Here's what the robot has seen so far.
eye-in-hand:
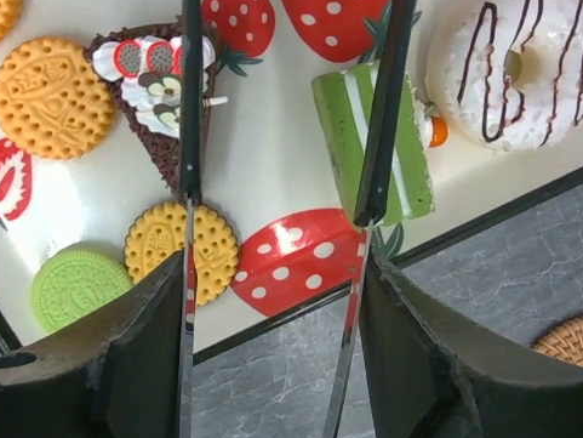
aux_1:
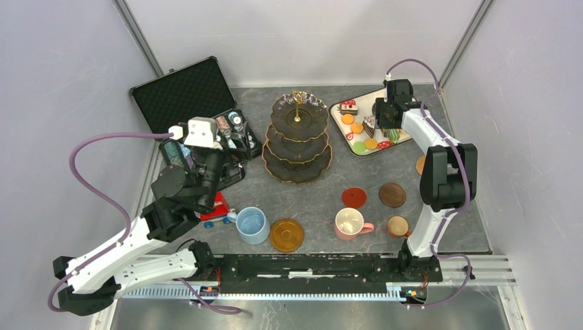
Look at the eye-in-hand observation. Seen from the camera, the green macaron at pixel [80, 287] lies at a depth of 22.4 cm.
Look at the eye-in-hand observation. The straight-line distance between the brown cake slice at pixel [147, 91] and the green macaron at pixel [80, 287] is 9.4 cm.
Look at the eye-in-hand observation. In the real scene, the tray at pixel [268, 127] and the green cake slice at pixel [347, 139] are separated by 4.0 cm, point to point.
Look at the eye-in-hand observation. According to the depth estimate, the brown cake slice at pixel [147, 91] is 18.2 cm from the camera.
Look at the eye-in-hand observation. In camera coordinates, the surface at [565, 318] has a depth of 26.3 cm.
